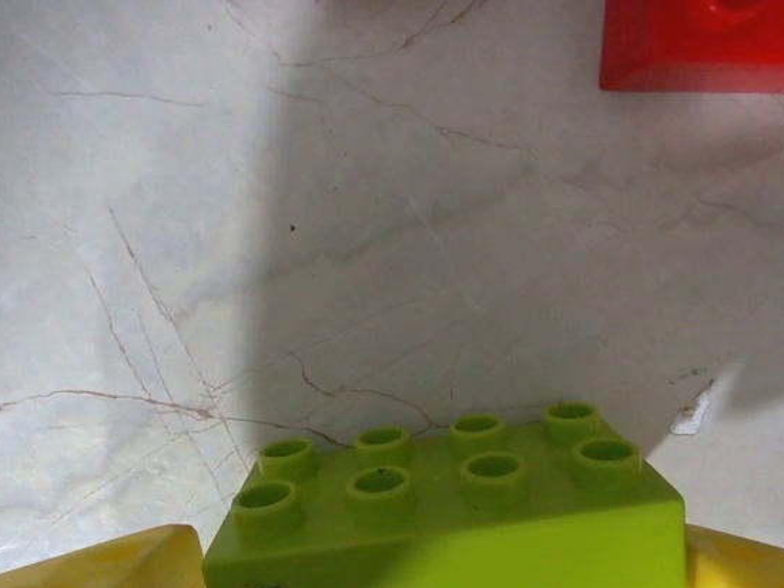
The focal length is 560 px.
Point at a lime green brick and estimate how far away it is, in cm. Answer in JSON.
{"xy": [387, 548], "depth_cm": 7.1}
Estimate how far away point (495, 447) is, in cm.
8.9
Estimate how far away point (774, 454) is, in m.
0.107
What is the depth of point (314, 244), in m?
0.094
